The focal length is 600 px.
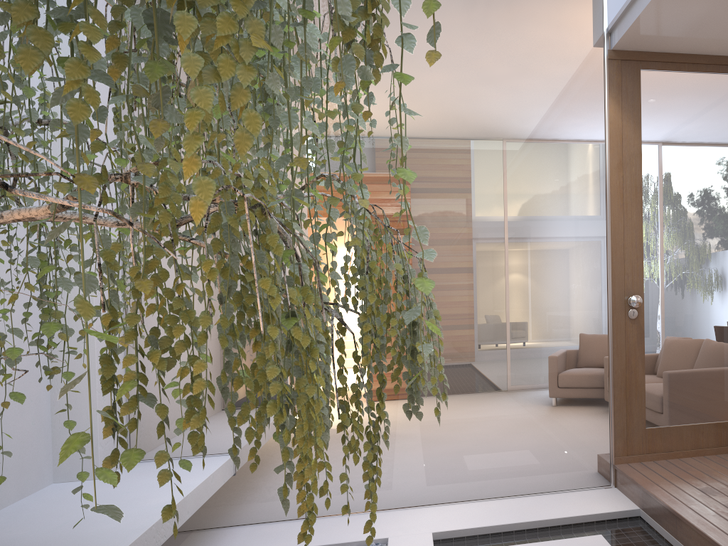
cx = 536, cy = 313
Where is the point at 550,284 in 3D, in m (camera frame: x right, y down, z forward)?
(0.10, -0.17, 3.48)

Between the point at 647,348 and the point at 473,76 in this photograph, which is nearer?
the point at 473,76

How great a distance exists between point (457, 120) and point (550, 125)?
1.77ft

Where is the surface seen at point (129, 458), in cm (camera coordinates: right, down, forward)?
(-54, 20, 81)

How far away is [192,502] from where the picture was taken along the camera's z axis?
253 centimetres

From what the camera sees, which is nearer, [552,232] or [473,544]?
[473,544]

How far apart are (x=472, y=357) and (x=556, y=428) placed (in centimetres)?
65

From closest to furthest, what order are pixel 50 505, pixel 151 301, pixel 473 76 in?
pixel 50 505, pixel 151 301, pixel 473 76

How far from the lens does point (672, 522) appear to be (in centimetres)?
282

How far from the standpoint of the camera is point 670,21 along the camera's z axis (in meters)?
3.20

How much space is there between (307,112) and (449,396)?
2106 millimetres

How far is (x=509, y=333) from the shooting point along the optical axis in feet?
11.3

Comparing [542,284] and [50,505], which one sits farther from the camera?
[542,284]

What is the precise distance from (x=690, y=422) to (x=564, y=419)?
2.65ft

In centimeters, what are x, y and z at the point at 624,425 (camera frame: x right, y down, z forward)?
(57, 67, 358)

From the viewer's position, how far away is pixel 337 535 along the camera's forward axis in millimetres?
2980

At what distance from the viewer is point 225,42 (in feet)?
1.74

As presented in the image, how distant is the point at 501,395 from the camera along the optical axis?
3.43 meters

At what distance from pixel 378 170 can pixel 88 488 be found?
1995 mm

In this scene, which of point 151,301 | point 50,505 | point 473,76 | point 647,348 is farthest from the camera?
point 647,348

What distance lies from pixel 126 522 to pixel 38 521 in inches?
14.5

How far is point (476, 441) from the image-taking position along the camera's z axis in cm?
341

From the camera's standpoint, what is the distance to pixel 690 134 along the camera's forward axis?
12.0ft
